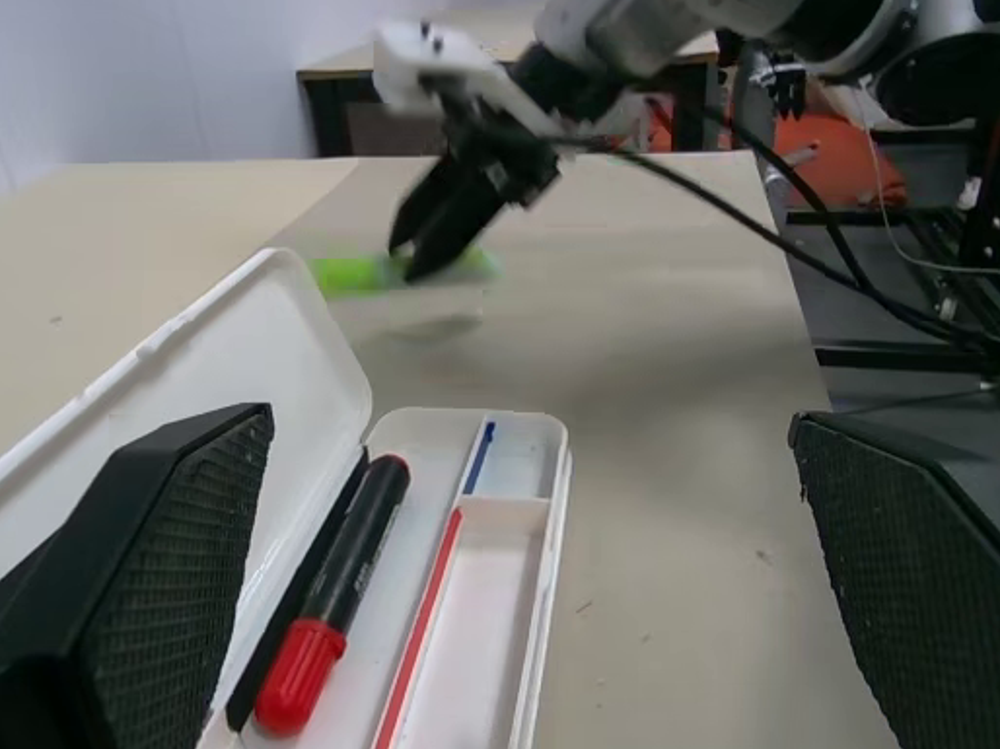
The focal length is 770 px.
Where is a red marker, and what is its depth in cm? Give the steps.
Position in the image: (312, 646)
Edges: (313, 584), (357, 606)
Size in pixels = √((357 - 313)² + (606 - 584)²) = 49 px
True size ≈ 1.4 cm
Distance = focal length × true size / size in pixels = 770 × 1.4 / 49 = 22.0 cm
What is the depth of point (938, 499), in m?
0.07
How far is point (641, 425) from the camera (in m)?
0.32
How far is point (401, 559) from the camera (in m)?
0.25
